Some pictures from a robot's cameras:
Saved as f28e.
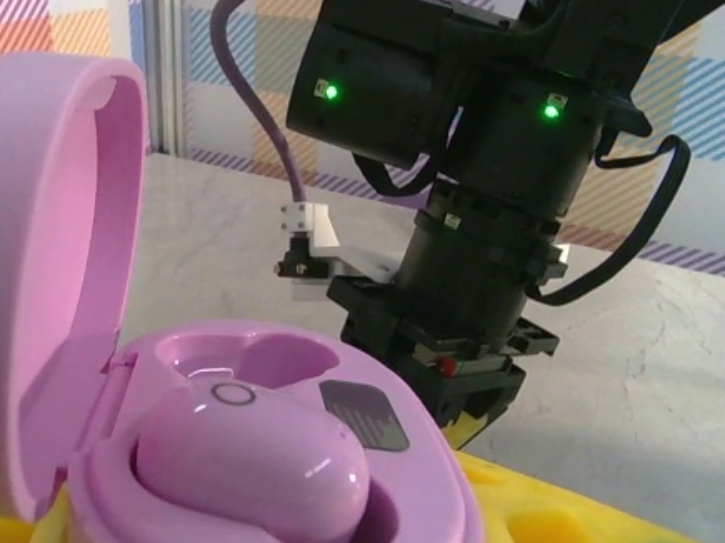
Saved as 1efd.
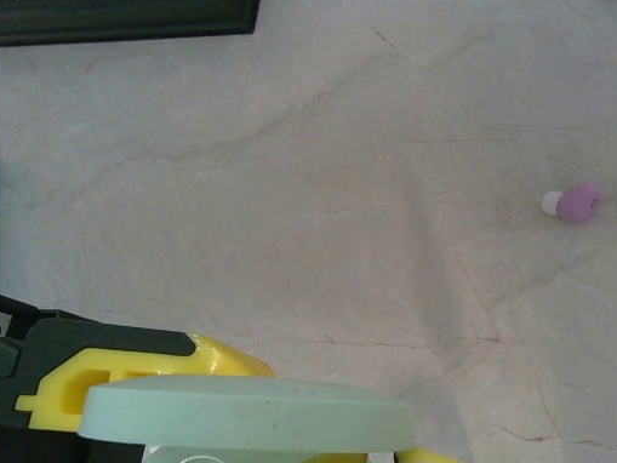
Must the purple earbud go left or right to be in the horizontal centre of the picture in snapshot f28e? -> right
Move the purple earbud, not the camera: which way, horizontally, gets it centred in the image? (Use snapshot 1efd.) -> left
